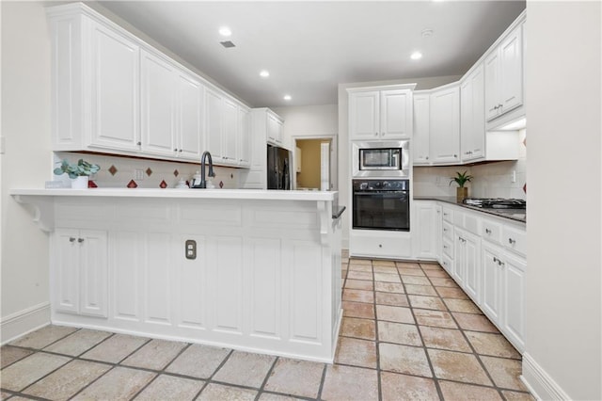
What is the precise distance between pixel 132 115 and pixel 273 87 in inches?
114

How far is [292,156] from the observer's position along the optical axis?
6.24m

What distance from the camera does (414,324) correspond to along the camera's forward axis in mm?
2244

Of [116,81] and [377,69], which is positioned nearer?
[116,81]

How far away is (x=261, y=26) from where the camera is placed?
307 centimetres

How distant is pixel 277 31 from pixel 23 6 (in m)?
2.07

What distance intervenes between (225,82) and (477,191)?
417 cm

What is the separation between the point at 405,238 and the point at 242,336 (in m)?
2.84

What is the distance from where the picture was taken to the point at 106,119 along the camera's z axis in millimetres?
2314

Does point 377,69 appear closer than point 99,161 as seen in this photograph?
No

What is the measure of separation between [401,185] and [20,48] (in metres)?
3.97

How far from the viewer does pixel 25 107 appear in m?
2.07

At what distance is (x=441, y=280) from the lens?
3301 mm

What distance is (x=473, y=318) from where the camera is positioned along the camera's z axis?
2.34m

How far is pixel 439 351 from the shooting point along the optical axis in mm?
1873

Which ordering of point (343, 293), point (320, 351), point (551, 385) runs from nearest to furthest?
point (551, 385) → point (320, 351) → point (343, 293)

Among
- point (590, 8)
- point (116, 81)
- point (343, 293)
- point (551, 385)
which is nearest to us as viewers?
point (590, 8)

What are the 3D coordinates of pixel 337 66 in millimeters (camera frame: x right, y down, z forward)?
(510, -1888, 4102)

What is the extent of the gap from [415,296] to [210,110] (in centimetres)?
328

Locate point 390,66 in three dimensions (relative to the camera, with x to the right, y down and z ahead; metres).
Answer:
(1.26, -1.88, 4.09)

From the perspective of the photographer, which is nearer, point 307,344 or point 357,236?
point 307,344

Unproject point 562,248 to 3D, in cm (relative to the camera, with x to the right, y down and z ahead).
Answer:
(115, 21, 128)

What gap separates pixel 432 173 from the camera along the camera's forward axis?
14.8 feet
